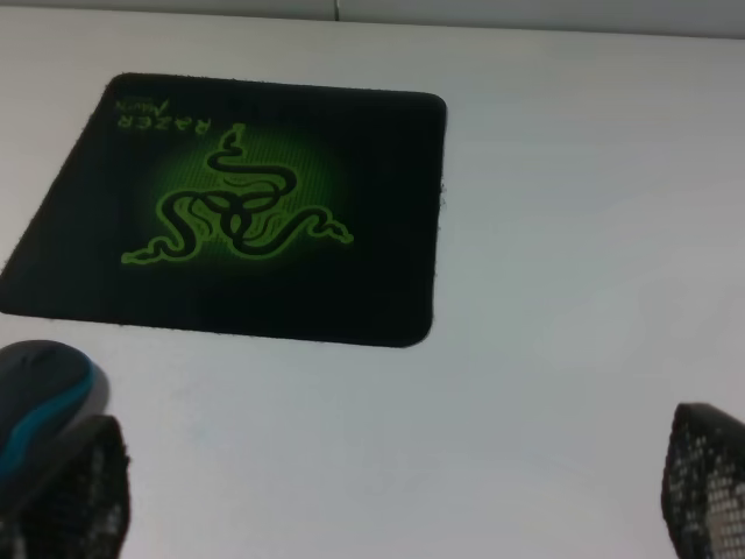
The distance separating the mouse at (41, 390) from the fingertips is 312 mm.
